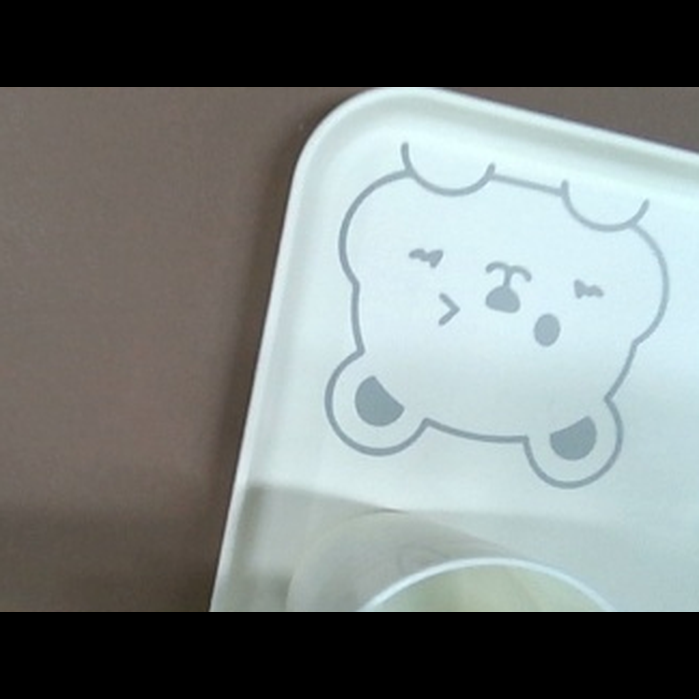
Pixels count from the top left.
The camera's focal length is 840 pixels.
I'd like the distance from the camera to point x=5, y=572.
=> 9.0 in.
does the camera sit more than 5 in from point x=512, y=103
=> Yes.
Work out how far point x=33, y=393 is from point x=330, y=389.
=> 3.3 in.
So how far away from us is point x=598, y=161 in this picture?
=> 10.0 in.
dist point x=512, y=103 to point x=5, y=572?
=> 7.9 in.
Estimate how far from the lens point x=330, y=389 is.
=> 9.5 in.
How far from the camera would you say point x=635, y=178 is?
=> 10.2 in.
